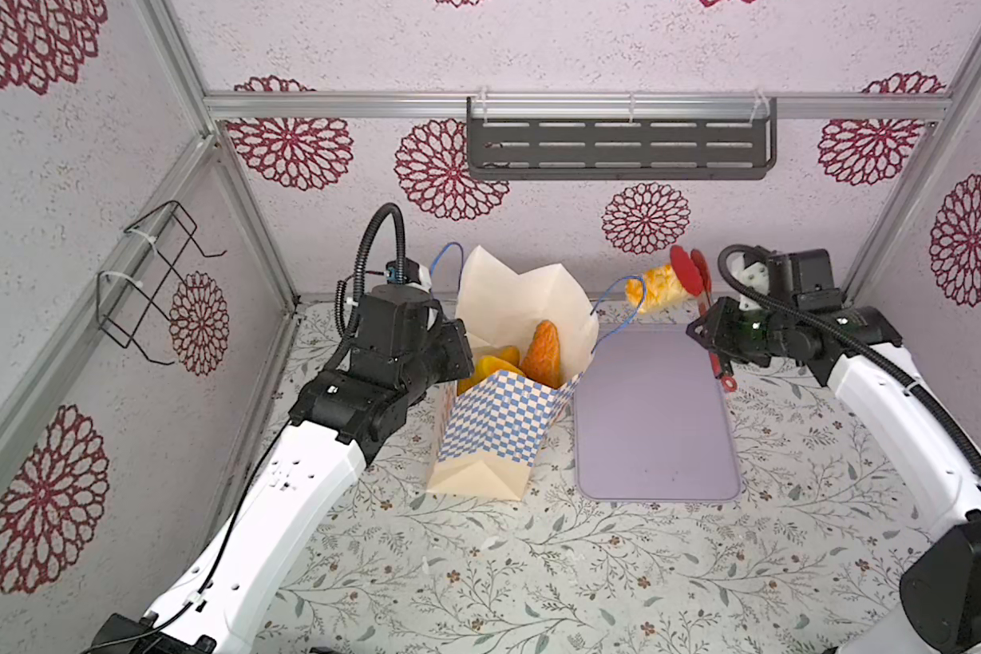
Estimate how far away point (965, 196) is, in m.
0.962
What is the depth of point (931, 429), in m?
0.498
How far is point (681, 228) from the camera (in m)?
1.174
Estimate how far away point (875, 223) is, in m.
1.147
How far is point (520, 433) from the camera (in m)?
0.830
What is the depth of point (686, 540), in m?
0.910
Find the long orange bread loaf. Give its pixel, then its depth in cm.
(542, 363), 93.4 cm
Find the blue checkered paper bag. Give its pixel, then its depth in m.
(494, 430), 0.845 m
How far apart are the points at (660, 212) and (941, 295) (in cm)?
50.4
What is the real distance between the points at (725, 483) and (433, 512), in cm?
47.3
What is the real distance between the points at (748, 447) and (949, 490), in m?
0.555
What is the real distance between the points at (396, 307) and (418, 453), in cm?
52.0
